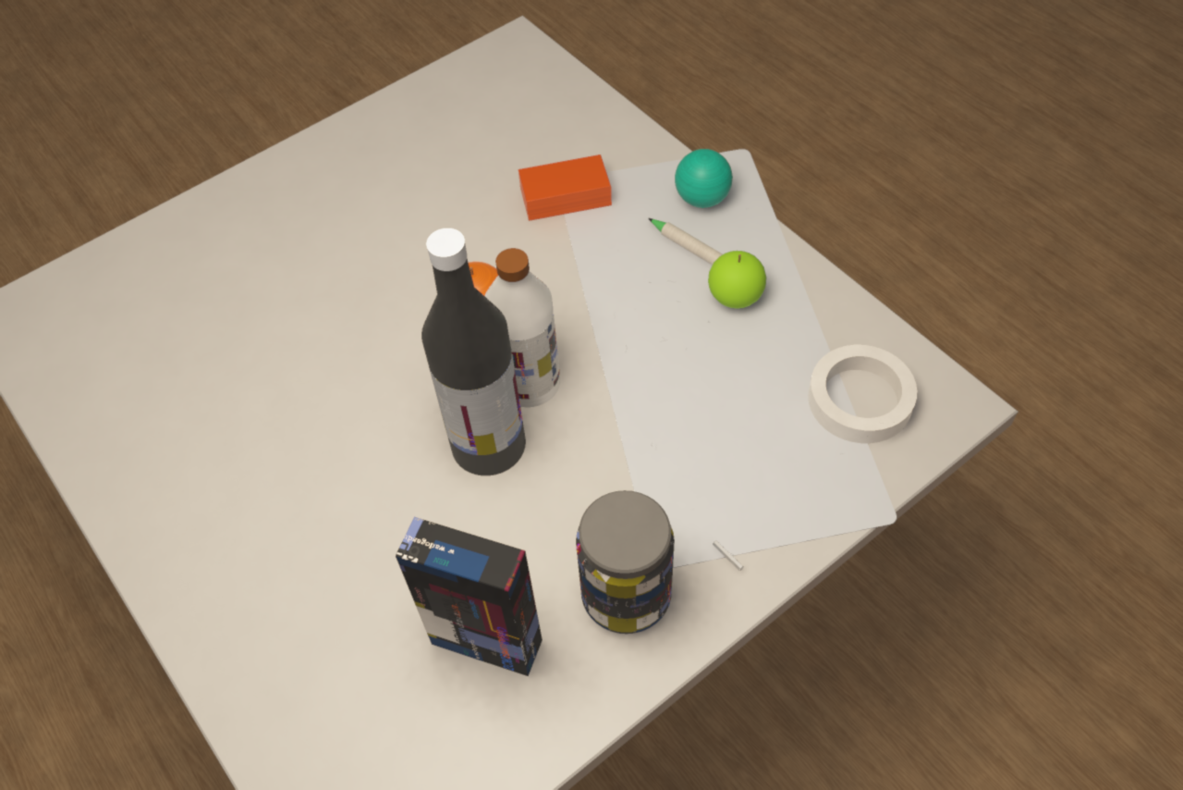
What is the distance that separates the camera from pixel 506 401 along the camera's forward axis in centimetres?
101.6

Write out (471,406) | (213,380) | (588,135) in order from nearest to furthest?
1. (471,406)
2. (213,380)
3. (588,135)

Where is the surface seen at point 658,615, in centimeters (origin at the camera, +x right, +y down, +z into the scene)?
(6.0, 19.7, 98.7)

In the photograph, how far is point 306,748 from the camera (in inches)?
37.45

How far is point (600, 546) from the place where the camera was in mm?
908

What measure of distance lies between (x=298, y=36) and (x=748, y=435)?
1.773m

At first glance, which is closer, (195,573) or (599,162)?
(195,573)

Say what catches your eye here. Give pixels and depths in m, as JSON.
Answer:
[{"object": "box", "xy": [471, 595], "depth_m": 0.863}]

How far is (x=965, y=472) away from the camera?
1768 millimetres

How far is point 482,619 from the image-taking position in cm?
89.9

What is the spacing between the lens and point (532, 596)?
35.99 inches

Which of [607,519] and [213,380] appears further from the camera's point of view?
[213,380]

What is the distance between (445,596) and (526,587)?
65 millimetres

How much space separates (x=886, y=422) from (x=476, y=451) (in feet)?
1.324

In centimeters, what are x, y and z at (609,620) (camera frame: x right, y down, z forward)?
(1.6, 19.9, 97.4)

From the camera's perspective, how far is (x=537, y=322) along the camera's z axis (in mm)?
1036

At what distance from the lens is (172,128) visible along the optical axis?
229.6 cm

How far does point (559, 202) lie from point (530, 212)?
0.035 m
